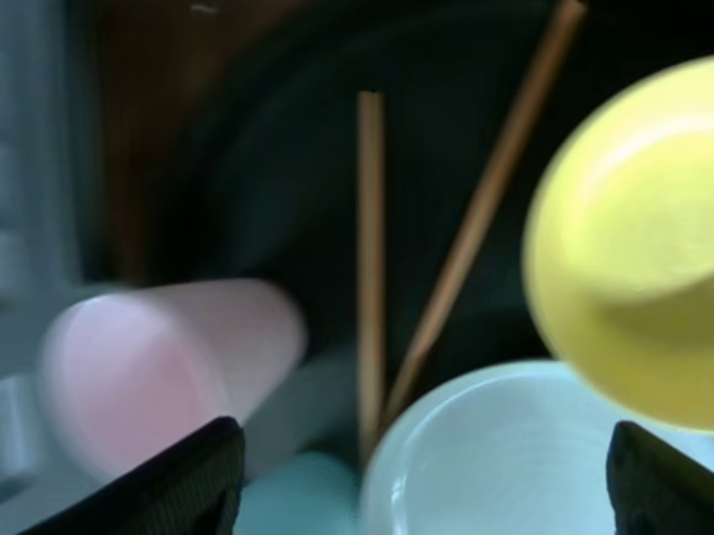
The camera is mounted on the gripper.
From the fingertips, the distance to the pink cup comes to 13 centimeters.
The sideways correction needed to align the end effector with the black tray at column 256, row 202 is 9 centimeters to the left.
To be in line with the yellow bowl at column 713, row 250, the fingertips should slide 11 centimeters to the right.
For the fingertips to be even with the black tray, the arm must advance 17 centimeters.
The approach depth from the fingertips to the yellow bowl is about 10 centimeters.
